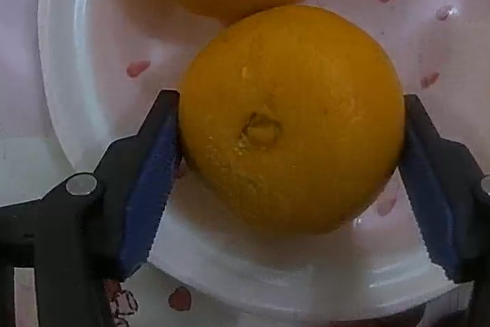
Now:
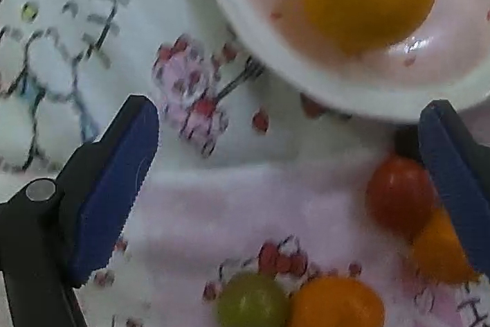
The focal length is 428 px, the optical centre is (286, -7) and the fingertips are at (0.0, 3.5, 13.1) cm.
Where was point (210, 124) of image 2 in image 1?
[117, 305]
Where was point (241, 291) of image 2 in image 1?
out of view
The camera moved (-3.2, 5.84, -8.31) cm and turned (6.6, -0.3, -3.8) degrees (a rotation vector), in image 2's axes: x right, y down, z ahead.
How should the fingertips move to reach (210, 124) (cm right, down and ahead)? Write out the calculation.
Same point in image 1: (117, 305)
Lens distortion: too large to triangulate
Depth by eye ≈ 18.0 cm
Right of the camera ≈ -3.4 cm
Down from the camera ≈ 5.7 cm
From the fingertips = (right, down, depth) − fingertips = (-3.4, 5.7, 18.0) − (0.0, 3.5, 13.1) = (-3.4, 2.2, 4.9) cm
Between the fingers? no
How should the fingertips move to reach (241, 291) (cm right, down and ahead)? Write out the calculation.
Same point in image 1: out of view, so can't triangulate
Depth by eye ≈ 14.6 cm
Right of the camera ≈ -1.9 cm
Down from the camera ≈ 12.4 cm
From the fingertips = (right, down, depth) − fingertips = (-1.9, 12.4, 14.6) − (0.0, 3.5, 13.1) = (-1.9, 8.9, 1.5) cm
Between the fingers? no
